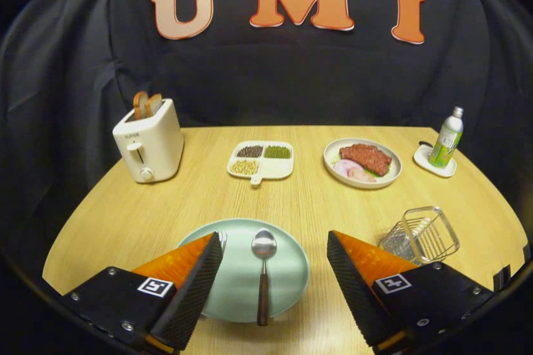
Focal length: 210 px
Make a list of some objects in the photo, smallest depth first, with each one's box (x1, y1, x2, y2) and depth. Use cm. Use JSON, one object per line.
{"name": "light green plate", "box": [178, 218, 310, 322], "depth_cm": 21.7}
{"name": "spoon with wooden handle", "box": [252, 228, 277, 326], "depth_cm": 29.7}
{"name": "green white bottle", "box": [428, 107, 463, 168], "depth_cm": 37.8}
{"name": "white toaster", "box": [112, 98, 184, 183], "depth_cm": 39.8}
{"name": "bread slice", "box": [144, 93, 162, 117], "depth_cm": 43.4}
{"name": "bread slice", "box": [133, 91, 149, 120], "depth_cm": 43.4}
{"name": "red meat", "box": [339, 144, 392, 176], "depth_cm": 47.3}
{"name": "white divided dish", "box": [227, 140, 294, 186], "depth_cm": 47.4}
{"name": "white divided dish", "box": [413, 144, 458, 178], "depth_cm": 49.3}
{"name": "white divided dish", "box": [323, 138, 402, 189], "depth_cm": 51.5}

